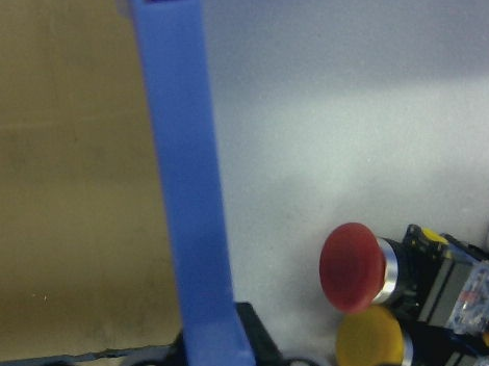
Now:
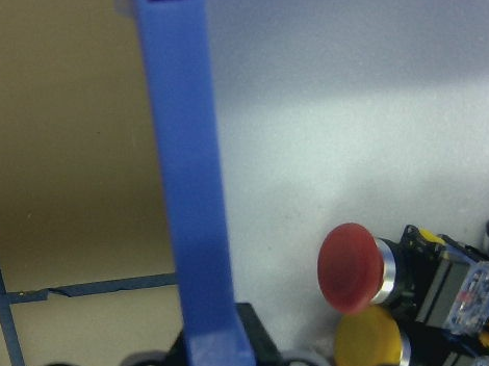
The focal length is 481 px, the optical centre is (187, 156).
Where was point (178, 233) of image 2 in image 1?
moved
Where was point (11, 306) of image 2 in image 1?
out of view
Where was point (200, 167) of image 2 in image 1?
moved
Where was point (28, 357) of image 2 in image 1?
out of view
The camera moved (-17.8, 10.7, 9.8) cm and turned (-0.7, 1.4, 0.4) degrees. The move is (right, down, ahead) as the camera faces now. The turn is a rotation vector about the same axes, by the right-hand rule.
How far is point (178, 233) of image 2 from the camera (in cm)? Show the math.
In image 1: it moved, so can't triangulate
Depth ≈ 10.2 cm
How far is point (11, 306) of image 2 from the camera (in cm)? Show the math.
In image 1: out of view, so can't triangulate
Depth ≈ 36.2 cm
